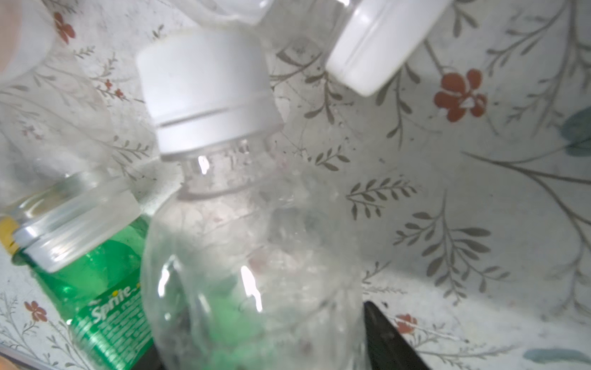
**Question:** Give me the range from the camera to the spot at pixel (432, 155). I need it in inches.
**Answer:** Roughly 4.0 in

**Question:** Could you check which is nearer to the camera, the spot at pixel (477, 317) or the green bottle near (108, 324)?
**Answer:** The green bottle near (108, 324)

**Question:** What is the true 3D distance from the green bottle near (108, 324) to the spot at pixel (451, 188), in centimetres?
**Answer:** Roughly 15.5 cm

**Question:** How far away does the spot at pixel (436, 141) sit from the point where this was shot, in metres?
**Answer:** Roughly 0.101 m

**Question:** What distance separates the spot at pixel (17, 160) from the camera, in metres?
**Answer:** Roughly 0.131 m

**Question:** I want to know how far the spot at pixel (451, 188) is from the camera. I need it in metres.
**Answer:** Roughly 0.105 m

